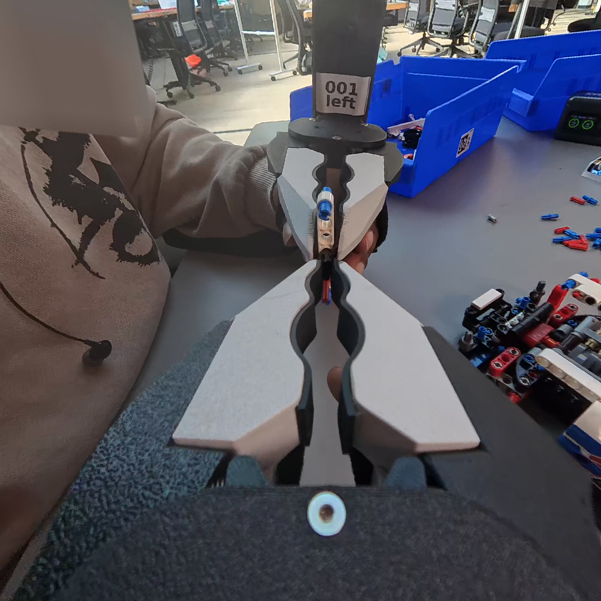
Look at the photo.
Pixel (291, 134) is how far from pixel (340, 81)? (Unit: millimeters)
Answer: My estimate is 53 millimeters.
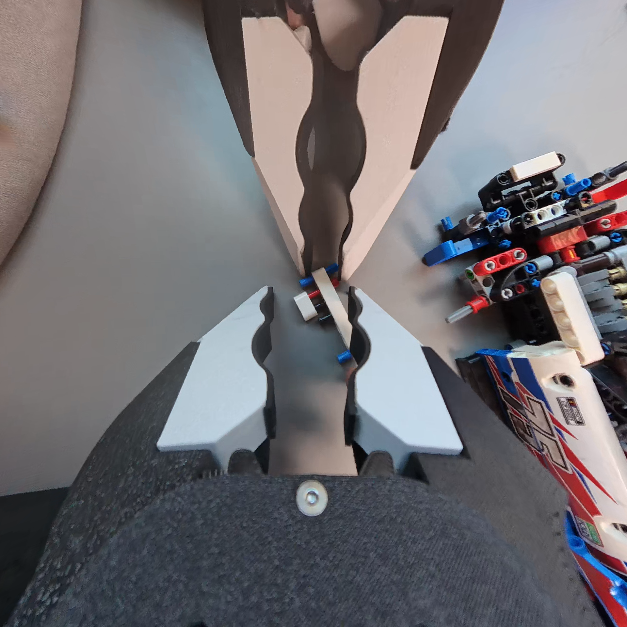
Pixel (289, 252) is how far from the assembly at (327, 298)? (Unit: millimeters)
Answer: My estimate is 33 millimeters.
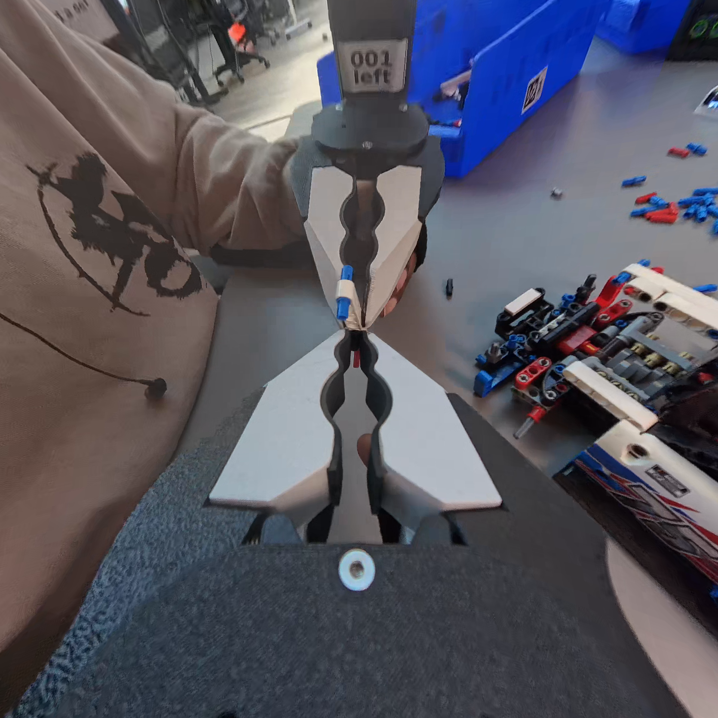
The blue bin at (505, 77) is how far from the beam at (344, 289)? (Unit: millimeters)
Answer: My estimate is 320 millimeters.
